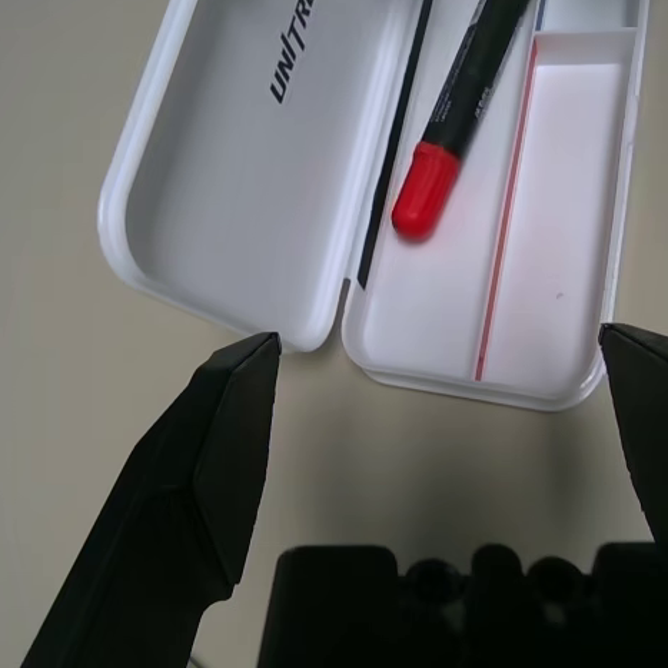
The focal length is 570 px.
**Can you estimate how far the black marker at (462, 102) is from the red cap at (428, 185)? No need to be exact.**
0.04 m.

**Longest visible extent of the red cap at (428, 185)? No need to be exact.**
0.03 m.

